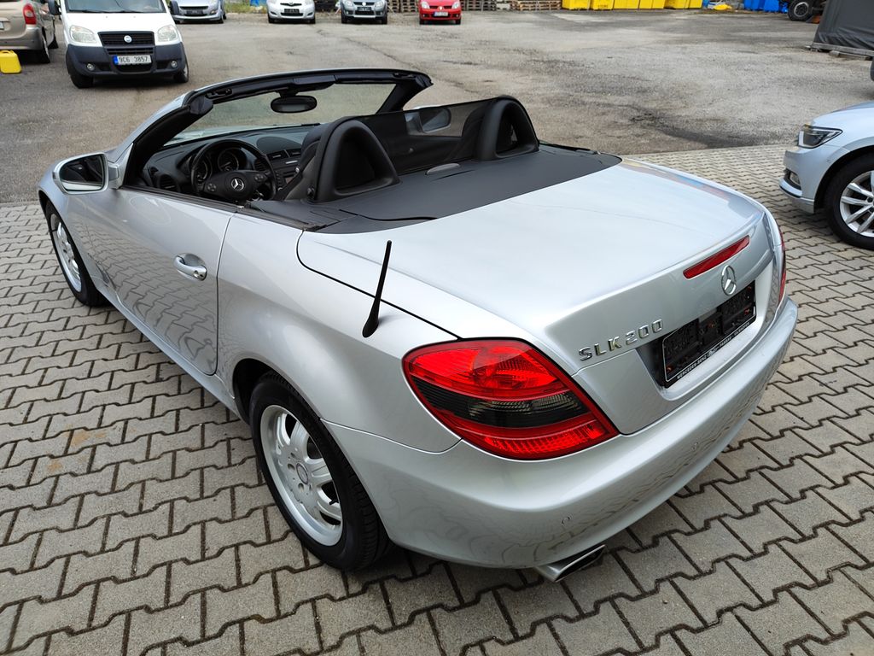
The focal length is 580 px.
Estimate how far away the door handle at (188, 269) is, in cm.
176.5
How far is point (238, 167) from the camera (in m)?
2.520
